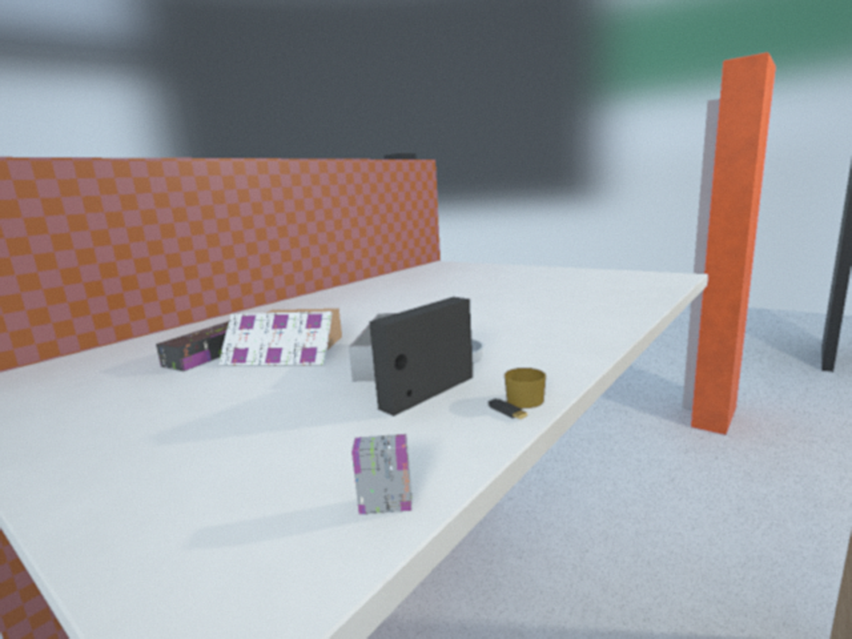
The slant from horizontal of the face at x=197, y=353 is 90 degrees.
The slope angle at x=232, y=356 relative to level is 50 degrees.
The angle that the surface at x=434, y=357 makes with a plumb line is 0 degrees.
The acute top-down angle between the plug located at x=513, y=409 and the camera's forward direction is 34 degrees.
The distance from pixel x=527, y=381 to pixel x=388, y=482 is 10 in.
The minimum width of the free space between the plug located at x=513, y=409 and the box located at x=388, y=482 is 6 in.
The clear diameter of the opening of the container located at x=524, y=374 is 2 in.
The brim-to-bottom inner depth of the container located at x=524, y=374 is 1 in.
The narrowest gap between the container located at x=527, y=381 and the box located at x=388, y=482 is 7 in.
